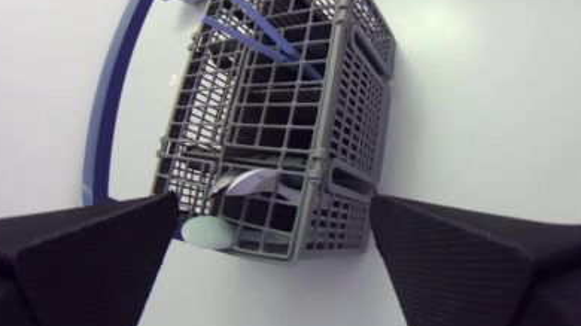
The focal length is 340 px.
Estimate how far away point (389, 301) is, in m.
0.234
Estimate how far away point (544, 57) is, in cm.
21.9
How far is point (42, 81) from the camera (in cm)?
57.6
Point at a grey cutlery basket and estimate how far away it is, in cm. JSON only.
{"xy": [262, 116], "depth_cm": 21.6}
